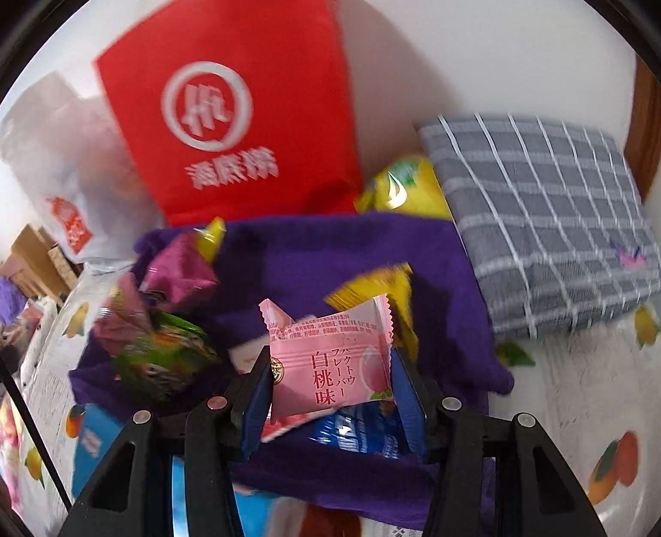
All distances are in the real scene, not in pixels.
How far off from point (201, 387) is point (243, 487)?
101 mm

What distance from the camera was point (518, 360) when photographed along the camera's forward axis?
145 mm

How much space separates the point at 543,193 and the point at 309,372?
0.27 m

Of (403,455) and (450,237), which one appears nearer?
(403,455)

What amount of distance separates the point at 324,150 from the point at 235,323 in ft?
0.52

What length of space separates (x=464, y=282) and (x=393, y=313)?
0.07 metres

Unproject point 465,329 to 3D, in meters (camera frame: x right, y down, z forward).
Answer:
(0.081, 0.036, 0.140)

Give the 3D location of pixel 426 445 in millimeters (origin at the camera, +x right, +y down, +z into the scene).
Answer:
(27, 50, 59)

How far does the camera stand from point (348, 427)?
0.410 ft

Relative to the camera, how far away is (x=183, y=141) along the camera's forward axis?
7.68 inches

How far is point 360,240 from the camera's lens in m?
0.23

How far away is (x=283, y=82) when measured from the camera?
0.16 meters

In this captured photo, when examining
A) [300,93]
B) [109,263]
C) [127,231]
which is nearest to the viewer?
[300,93]

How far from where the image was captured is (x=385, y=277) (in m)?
0.14

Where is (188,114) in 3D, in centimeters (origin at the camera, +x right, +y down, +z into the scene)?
(-12.1, -13.5, 17.4)

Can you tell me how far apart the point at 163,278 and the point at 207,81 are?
0.528 feet

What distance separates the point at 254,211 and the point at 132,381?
18.9 centimetres

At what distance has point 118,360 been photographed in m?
0.12

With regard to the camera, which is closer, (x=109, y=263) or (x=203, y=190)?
(x=203, y=190)

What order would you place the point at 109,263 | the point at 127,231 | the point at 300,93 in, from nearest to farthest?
the point at 300,93, the point at 127,231, the point at 109,263

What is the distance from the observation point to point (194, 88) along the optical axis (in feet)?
0.51

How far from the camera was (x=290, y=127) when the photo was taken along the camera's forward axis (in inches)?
7.35

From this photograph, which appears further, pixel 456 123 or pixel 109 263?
pixel 109 263
